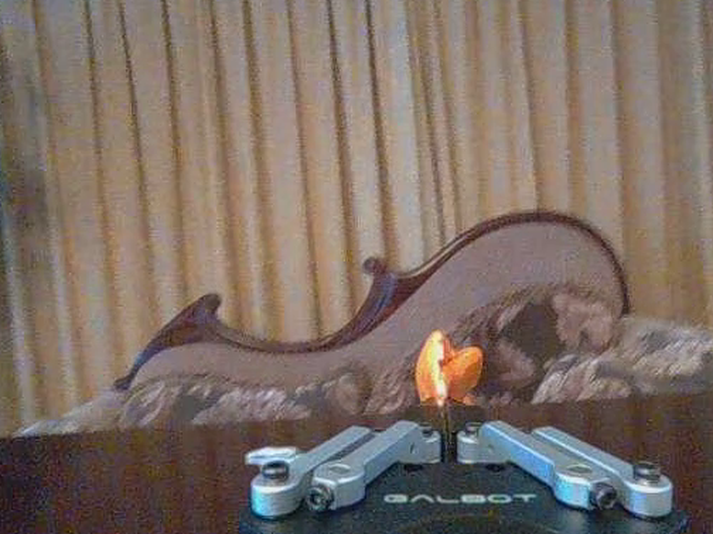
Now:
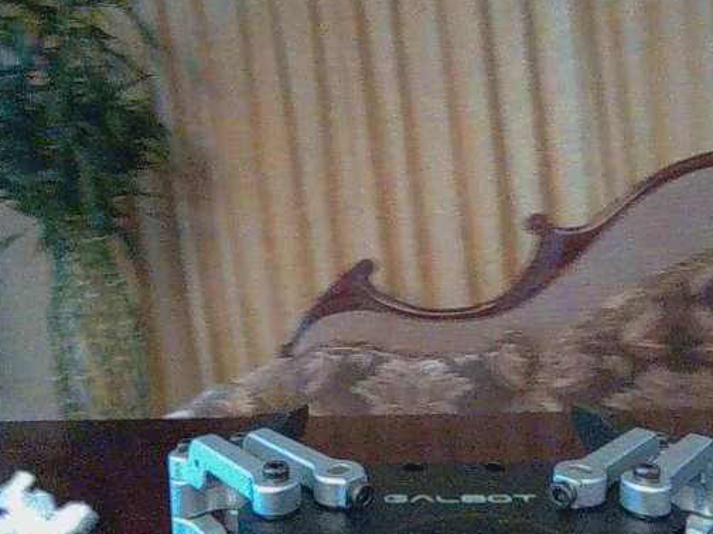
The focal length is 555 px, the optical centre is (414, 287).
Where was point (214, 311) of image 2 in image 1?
[39, 344]
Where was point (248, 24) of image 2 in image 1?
[97, 53]
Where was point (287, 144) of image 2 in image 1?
[134, 176]
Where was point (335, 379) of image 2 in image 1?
[174, 411]
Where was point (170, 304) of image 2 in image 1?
out of view
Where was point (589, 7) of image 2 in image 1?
[426, 81]
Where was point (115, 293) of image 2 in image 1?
out of view
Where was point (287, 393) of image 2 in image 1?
[121, 426]
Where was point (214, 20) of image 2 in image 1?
[58, 43]
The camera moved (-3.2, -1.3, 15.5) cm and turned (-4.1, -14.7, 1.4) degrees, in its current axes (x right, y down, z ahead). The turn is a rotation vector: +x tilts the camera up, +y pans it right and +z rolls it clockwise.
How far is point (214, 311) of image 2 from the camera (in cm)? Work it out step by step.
Same point in image 1: (39, 344)
Lens distortion: small
Corrected for the turn = (39, 344) rotated by (4.1, 14.7, -1.4) degrees = (221, 306)
Shift in x = 221 - 214 = 7 px, too small to triangulate
Depth by eye: about 258.2 cm
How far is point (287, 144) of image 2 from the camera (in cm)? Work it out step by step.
Same point in image 1: (134, 176)
Lens distortion: small
Corrected for the turn = (134, 176) rotated by (4.1, 14.7, -1.4) degrees = (290, 150)
Shift in y = 150 - 144 = 6 px, too small to triangulate
Depth by eye: about 238.0 cm
